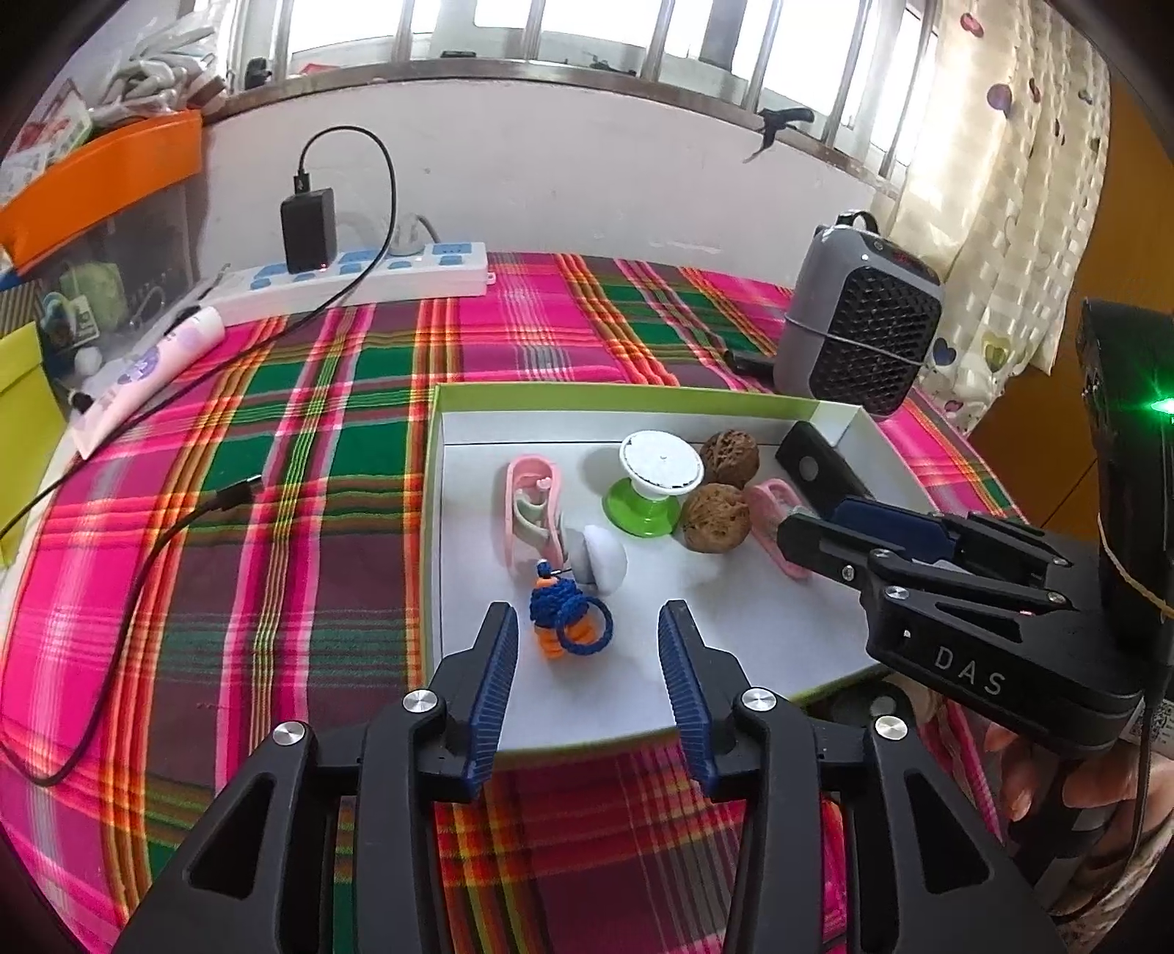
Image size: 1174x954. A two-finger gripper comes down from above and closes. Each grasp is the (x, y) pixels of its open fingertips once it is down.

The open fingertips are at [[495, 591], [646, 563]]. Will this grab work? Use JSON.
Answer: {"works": true}

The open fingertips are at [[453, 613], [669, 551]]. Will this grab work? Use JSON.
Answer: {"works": false, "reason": "blocked"}

